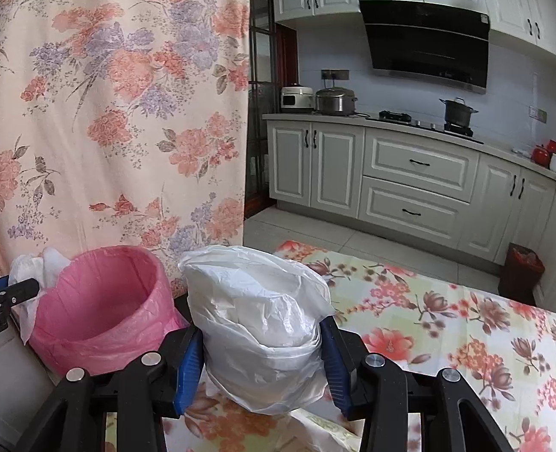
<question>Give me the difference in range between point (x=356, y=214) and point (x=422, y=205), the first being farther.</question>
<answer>1.0 ft</answer>
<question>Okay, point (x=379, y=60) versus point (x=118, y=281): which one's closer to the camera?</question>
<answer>point (x=118, y=281)</answer>
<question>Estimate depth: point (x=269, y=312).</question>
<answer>0.3 ft</answer>
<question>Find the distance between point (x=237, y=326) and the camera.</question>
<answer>0.3 ft</answer>
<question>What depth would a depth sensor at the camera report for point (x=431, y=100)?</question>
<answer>5.2 ft</answer>
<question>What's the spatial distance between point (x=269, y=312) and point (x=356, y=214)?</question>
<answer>5.9 ft</answer>
